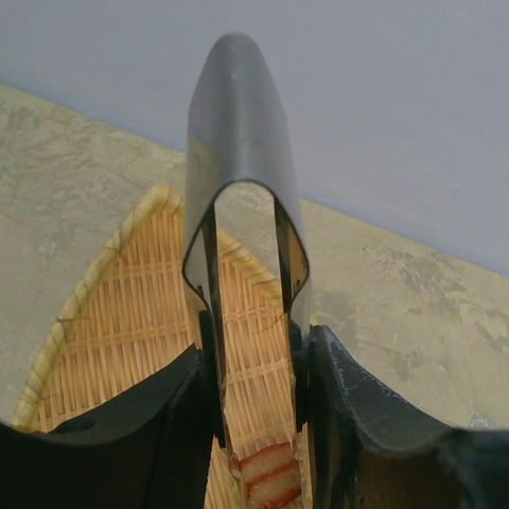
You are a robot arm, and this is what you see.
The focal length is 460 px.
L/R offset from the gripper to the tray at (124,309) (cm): 10 left
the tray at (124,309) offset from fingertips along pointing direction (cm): 8
